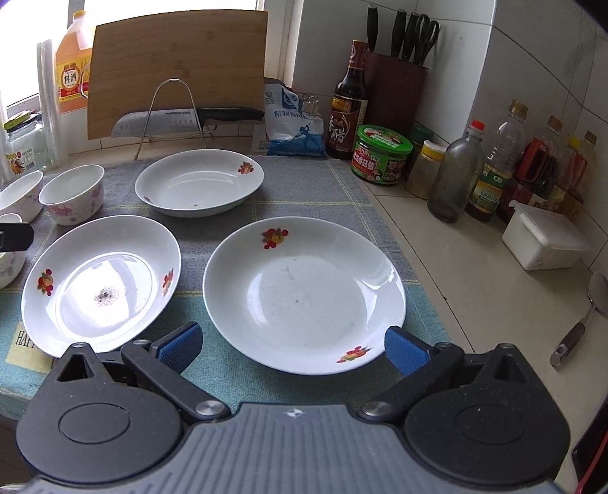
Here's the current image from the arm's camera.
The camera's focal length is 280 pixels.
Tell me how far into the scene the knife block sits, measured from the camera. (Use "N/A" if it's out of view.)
43.7 cm.

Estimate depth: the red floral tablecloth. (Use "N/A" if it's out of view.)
N/A

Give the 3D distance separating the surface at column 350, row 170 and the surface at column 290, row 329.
35.5 cm.

